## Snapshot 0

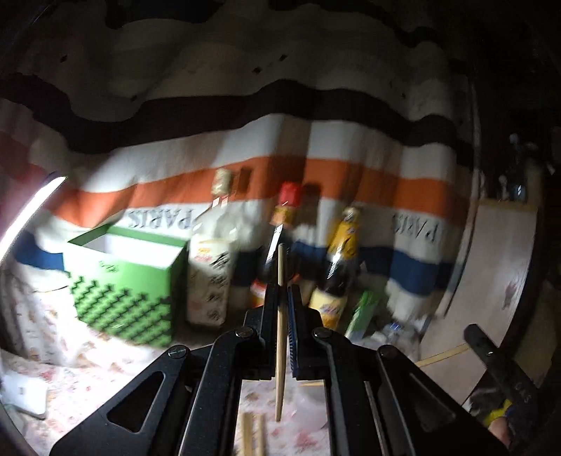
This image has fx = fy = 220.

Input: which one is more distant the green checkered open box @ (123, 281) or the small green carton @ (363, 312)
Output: small green carton
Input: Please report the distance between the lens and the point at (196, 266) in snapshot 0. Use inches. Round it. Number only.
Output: 11
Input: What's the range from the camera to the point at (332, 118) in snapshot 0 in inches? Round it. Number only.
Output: 12
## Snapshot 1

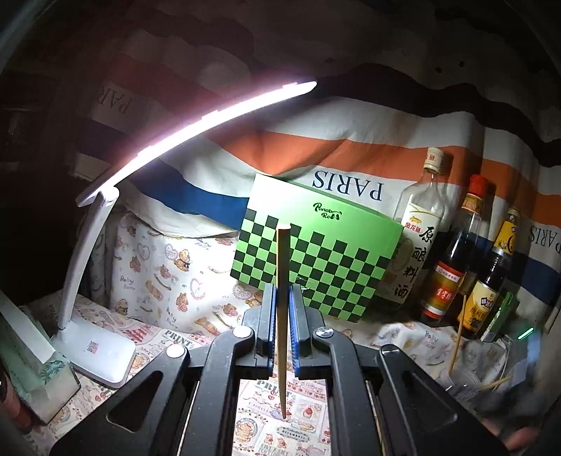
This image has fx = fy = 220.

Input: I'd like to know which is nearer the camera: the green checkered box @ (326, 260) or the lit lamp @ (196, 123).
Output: lit lamp
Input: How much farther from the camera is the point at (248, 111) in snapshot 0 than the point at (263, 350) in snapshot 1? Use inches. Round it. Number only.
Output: 10
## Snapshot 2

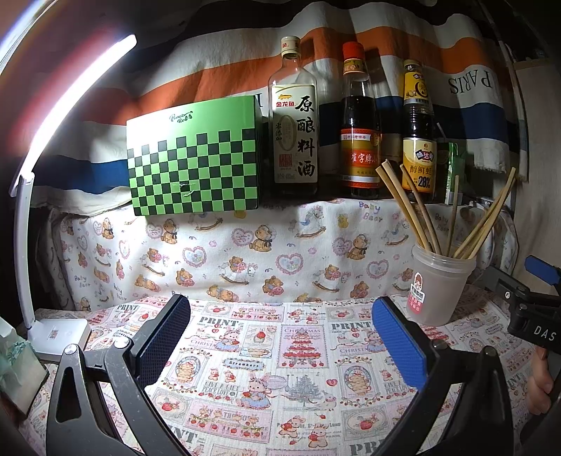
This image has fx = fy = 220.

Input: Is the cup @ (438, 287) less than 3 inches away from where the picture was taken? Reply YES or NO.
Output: NO.
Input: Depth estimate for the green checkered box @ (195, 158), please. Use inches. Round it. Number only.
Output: 9
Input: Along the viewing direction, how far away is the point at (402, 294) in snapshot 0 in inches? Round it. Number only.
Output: 13
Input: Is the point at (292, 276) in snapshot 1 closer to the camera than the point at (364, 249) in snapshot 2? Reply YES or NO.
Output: YES.
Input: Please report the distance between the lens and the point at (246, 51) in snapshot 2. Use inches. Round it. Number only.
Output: 10
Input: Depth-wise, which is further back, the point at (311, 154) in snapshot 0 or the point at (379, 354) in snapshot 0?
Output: point at (311, 154) in snapshot 0
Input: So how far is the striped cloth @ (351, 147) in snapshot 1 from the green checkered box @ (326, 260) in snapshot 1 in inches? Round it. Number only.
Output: 7
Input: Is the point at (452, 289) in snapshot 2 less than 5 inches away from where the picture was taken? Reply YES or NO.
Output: NO.
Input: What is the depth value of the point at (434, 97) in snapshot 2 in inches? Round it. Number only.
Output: 10
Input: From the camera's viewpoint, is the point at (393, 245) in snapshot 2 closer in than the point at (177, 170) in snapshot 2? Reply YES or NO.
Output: NO.
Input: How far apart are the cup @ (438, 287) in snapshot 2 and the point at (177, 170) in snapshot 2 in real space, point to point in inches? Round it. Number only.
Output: 14
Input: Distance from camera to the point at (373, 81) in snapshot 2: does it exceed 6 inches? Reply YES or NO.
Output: YES.
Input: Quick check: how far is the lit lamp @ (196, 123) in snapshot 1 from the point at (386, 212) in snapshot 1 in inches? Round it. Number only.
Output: 12
